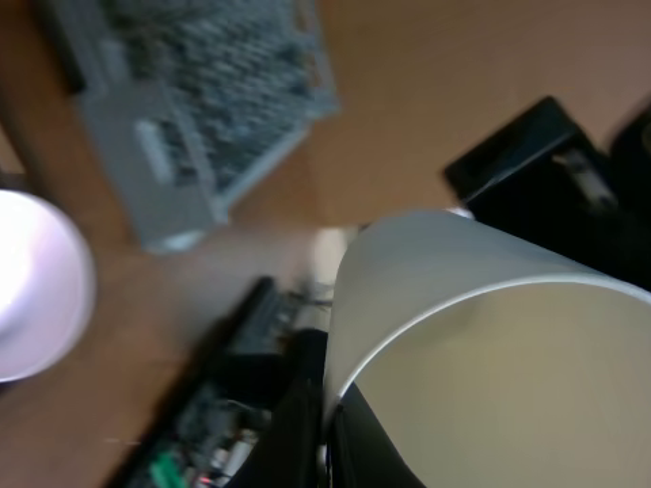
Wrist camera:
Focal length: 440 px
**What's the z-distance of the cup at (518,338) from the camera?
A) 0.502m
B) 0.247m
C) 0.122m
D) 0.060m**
C) 0.122m

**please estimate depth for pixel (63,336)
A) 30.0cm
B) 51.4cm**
A) 30.0cm

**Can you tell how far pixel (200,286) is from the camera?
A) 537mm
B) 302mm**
A) 537mm

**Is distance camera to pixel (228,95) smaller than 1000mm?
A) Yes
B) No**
A) Yes

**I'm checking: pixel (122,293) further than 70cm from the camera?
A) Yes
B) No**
B) No

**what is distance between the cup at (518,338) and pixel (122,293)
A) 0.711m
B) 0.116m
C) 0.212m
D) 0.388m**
D) 0.388m

